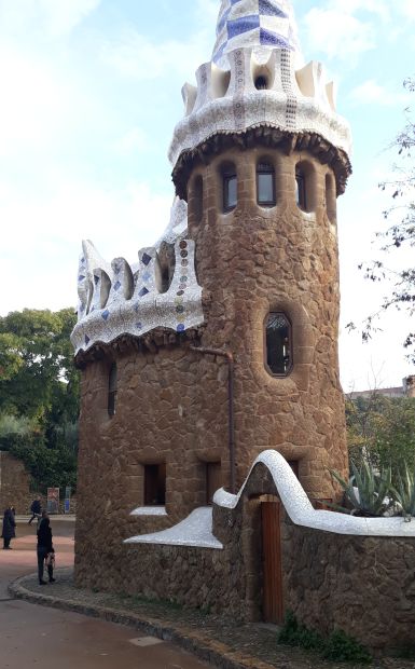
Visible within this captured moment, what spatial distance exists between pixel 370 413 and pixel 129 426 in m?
15.8

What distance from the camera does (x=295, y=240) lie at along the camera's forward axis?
1066cm

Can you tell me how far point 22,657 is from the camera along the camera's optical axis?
278 inches

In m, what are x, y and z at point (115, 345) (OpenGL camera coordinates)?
(-1.53, -0.19, -11.44)

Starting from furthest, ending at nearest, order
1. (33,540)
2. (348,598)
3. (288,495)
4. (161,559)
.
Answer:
(33,540) > (161,559) > (288,495) > (348,598)

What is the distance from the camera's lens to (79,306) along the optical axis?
521 inches

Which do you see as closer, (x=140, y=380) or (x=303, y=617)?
(x=303, y=617)

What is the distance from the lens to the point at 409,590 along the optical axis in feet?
19.1

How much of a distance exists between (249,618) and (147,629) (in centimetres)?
132

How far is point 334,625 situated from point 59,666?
8.84 ft

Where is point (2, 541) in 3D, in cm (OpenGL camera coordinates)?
(-636, -641, -2130)

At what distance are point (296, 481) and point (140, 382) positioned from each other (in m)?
4.35

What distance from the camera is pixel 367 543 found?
5.98 m

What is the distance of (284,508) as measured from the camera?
7.15 m

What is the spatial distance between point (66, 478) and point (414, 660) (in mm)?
28137

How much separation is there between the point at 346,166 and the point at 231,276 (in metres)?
3.05

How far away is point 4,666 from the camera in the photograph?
671cm

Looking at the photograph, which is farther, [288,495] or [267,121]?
[267,121]

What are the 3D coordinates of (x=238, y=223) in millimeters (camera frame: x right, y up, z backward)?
(484, 1711, -10625)

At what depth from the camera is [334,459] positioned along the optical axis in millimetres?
10398

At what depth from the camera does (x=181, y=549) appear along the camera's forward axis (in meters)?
9.23

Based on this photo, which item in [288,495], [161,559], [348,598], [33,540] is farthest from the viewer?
[33,540]

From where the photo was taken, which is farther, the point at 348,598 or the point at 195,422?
the point at 195,422
